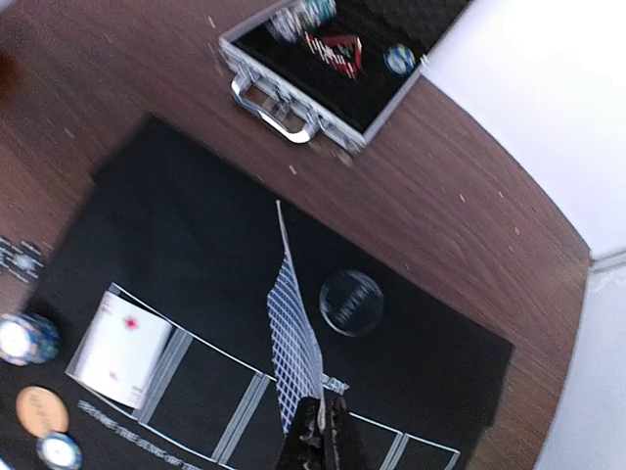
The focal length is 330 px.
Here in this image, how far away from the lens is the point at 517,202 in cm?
44.7

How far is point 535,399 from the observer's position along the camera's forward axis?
35.4 cm

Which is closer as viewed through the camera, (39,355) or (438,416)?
(39,355)

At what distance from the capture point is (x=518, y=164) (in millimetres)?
479

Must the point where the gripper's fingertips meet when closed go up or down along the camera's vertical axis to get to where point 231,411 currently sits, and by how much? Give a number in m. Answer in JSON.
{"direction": "down", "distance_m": 0.099}

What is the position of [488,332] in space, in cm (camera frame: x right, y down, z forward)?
(20.0, 11.7, 34.3)

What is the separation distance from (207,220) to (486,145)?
422mm

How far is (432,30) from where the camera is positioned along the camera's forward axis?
1.253ft

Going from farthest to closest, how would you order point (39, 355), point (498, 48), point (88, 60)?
point (498, 48) > point (88, 60) > point (39, 355)

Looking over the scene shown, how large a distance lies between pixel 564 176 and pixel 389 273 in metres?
0.383

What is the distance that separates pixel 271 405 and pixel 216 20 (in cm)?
47.1

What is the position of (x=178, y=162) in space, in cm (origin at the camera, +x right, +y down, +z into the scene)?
(-13.4, -6.8, 29.6)

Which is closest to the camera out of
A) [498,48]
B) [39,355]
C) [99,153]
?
[39,355]

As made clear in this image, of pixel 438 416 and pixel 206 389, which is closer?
pixel 206 389

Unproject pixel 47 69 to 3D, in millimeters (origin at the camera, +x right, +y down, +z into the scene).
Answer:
(-340, -206, 285)

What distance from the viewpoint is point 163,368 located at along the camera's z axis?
24.5cm

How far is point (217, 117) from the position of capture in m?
0.335

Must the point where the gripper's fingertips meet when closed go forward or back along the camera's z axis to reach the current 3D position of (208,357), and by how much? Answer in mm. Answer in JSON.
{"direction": "forward", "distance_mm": 168}

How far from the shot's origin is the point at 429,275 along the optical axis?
1.167 feet

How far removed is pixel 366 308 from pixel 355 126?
19.0cm

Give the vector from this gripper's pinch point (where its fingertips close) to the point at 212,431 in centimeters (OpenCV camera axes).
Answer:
(-9.2, 11.5, 14.9)

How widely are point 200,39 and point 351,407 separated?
46.0cm

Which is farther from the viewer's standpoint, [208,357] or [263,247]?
[263,247]

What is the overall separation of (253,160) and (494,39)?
1.207ft

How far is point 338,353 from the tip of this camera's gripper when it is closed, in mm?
212

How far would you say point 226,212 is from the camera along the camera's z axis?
301 millimetres

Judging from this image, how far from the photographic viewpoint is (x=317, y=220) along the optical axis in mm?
329
